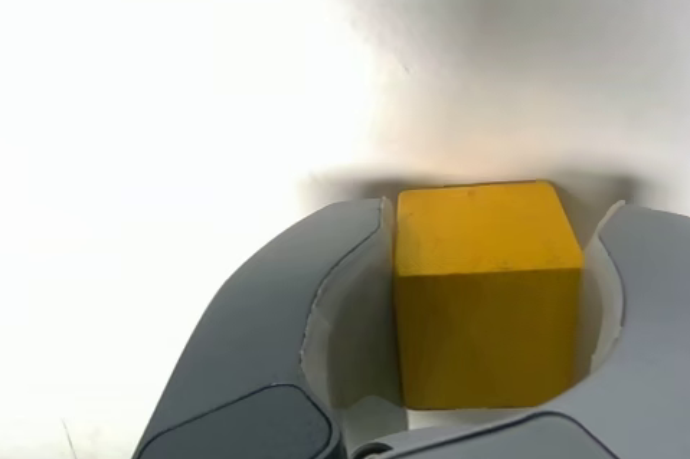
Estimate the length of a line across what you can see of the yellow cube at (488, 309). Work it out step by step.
True size ≈ 5.6 cm
Endpoints: (486, 184), (491, 407)
Apparent size = √((491 − 486)² + (407 − 184)²) = 223 px
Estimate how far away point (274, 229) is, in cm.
16.2
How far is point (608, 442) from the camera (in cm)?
6.0
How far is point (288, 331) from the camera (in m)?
0.086
